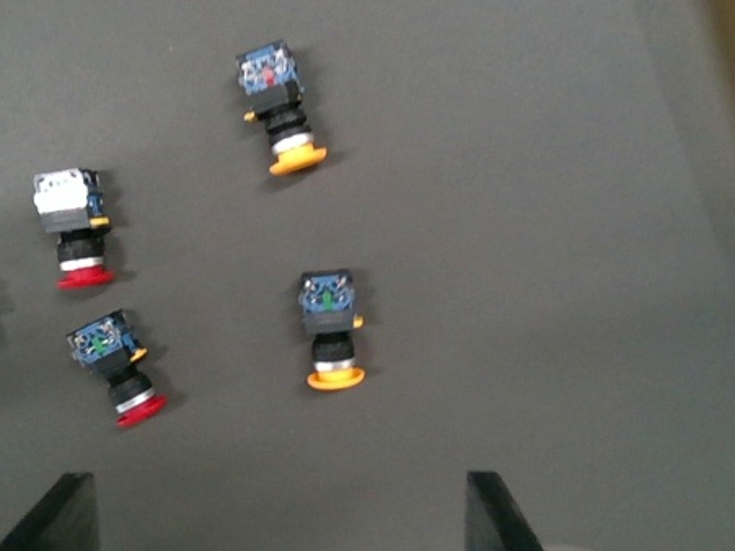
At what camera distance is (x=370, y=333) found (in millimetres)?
452

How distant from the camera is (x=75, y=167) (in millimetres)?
421

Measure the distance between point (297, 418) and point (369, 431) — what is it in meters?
0.053

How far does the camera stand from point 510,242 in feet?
1.461

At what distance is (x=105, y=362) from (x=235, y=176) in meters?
0.156

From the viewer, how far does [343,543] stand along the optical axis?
47.9 cm

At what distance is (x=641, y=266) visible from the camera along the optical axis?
452 mm

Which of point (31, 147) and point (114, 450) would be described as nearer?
point (31, 147)

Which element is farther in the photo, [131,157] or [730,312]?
[730,312]

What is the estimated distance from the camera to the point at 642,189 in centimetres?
44.2

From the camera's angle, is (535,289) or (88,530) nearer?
(88,530)

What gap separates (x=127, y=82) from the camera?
0.413 meters

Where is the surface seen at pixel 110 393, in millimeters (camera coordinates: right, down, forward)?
(-182, 84, 431)

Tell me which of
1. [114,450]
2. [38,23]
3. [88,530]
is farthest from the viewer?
[114,450]

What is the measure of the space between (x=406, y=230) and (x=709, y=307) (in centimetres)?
21.9

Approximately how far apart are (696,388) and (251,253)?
1.088ft

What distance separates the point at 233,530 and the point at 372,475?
11.5 centimetres

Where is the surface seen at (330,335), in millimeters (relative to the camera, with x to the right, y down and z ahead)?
(-26, 41, 429)

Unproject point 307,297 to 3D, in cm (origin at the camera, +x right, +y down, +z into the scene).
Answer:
(-4.1, 1.5, 41.7)

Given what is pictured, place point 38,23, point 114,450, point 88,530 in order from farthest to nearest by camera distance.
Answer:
1. point 114,450
2. point 38,23
3. point 88,530

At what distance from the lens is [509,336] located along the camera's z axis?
457 mm

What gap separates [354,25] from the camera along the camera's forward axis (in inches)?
16.32

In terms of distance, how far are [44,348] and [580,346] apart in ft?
1.269
